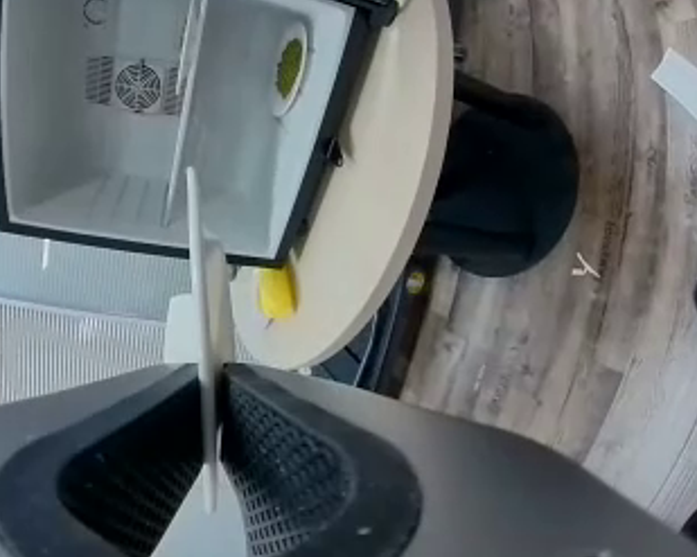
(1) The surface at (371, 3) vs the surface at (235, 249), which is nearer the lens?
Solution: The surface at (371, 3) is closer.
(2) Is the camera closer to the surface at (10, 386) than to the surface at (348, 25)?
Solution: Nope.
(3) Could you tell me how far apart the surface at (386, 332) and the surface at (371, 3) really are?
Solution: I'd say 107.2 cm.
(4) What distance is the surface at (303, 361) from the camera at?
Solution: Depth: 51.7 cm.
(5) the camera and the surface at (386, 332) more than 280 cm apart?
Solution: Nope.
(6) From the surface at (10, 386), how far is the surface at (303, 361)?
Solution: It comes to 170.4 cm.
(7) Checking: how far is the surface at (62, 312) from my camera right now?
Solution: Close to 118.2 cm.
